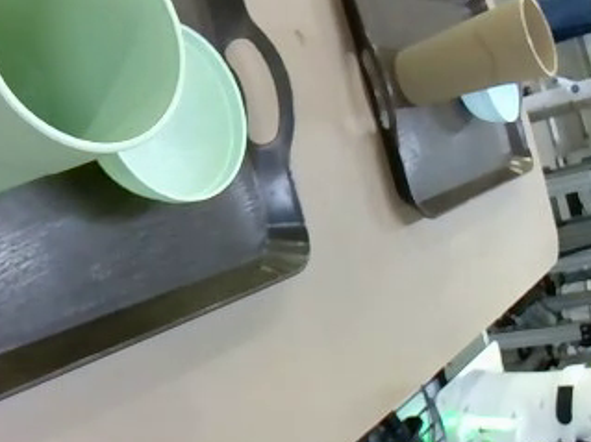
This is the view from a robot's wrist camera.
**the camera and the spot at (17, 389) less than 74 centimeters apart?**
Yep.

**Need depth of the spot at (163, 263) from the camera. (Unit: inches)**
Approx. 16.9 inches.

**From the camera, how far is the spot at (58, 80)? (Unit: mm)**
Approx. 291 millimeters.

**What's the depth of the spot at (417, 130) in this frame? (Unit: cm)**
Approx. 73.3 centimeters.

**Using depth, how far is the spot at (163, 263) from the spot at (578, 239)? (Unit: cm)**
Approx. 219.9 centimeters.

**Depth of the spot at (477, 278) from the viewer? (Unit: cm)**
Approx. 79.0 centimeters.

